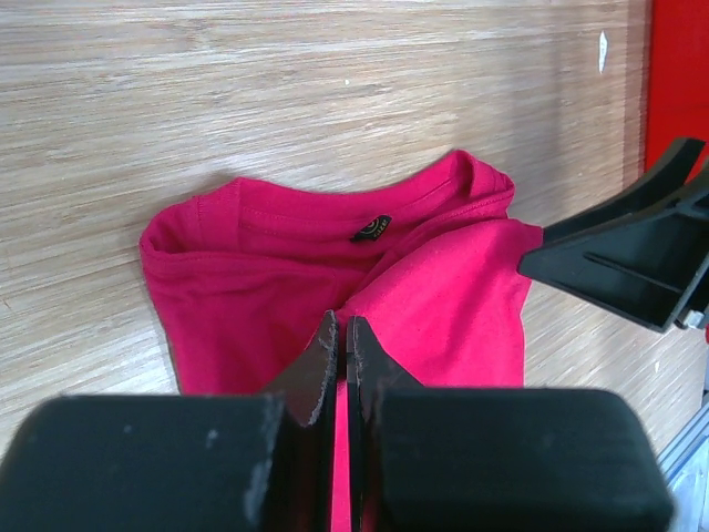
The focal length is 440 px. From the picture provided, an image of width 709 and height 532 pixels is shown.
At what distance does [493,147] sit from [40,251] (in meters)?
0.25

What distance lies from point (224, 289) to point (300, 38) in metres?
0.12

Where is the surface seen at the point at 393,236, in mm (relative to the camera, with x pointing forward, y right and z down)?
(244, 21, -18)

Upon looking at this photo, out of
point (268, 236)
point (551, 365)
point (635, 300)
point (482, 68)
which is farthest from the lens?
point (551, 365)

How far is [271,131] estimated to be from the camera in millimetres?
201

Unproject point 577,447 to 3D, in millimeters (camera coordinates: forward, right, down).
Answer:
(32, 16, 13)

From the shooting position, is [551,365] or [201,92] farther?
[551,365]

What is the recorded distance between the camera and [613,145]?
37.0 centimetres

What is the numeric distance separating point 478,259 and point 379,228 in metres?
0.07

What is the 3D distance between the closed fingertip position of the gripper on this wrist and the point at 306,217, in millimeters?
81

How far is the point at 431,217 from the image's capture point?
0.26 m

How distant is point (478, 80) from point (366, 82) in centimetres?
8.5

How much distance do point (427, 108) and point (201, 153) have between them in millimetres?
132

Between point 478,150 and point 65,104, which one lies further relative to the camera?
point 478,150

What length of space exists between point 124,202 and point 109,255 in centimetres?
2.2

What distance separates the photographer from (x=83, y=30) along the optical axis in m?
0.15

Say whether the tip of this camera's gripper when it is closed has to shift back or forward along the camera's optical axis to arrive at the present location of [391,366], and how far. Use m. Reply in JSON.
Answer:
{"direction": "back", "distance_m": 0.053}

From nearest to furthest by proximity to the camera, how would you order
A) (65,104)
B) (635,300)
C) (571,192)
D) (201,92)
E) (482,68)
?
(65,104), (201,92), (635,300), (482,68), (571,192)

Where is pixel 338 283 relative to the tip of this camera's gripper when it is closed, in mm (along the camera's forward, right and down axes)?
(73, -5, -11)

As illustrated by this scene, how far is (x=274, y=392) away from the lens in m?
0.08

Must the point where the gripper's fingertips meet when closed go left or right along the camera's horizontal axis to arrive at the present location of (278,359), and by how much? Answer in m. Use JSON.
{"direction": "left", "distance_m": 0.034}

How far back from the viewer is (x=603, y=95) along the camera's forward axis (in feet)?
1.14

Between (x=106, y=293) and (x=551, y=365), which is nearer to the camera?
(x=106, y=293)

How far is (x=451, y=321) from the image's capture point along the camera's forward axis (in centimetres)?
26.1

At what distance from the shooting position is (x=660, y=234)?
0.22m

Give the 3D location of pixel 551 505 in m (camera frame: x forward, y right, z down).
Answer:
(0.029, 0.013, 0.016)

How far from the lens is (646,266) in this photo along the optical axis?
0.23 m
